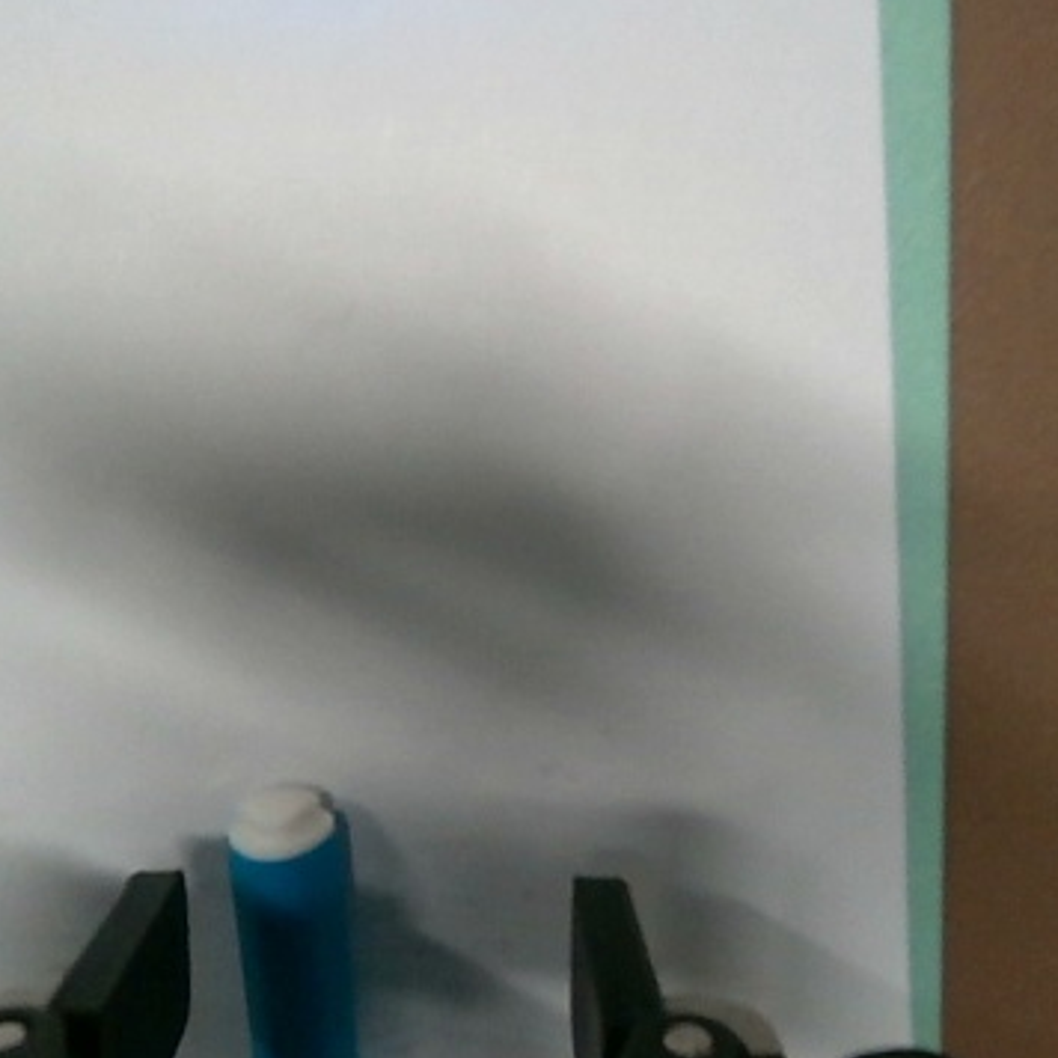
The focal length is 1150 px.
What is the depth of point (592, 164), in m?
0.158
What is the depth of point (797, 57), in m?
0.155
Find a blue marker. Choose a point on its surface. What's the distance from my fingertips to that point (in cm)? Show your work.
Where the fingertips would meet: pixel (386, 941), depth ≈ 16.4 cm
Blue marker: pixel (292, 881), depth ≈ 15.9 cm
Ahead = object depth - fingertip depth = 15.9 - 16.4 = -0.5 cm
Right of the fingertips ≈ -1.3 cm
Down from the fingertips ≈ -1.0 cm
Distance = √(ahead² + right² + down²) = √((-0.5)² + (-1.3)² + (-1.0)²) = 1.7 cm
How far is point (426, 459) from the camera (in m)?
0.164
